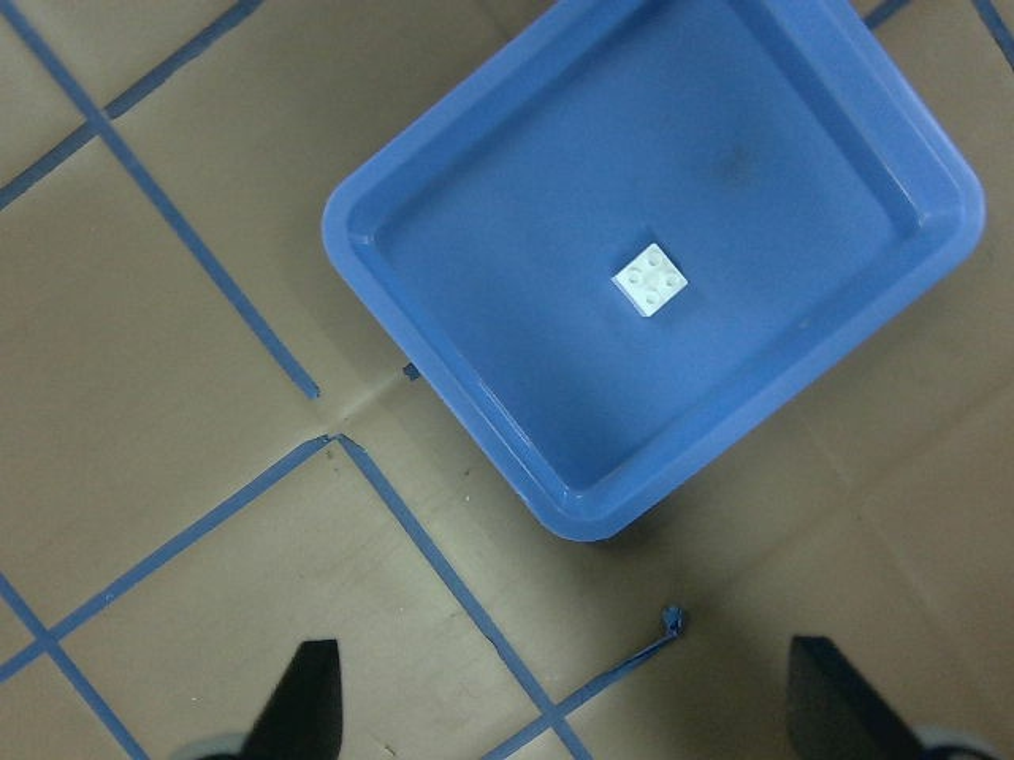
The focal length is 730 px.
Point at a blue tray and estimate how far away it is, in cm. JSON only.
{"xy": [748, 135], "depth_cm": 46.3}
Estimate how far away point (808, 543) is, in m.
0.48
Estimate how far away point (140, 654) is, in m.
0.48
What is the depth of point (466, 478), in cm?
47.7
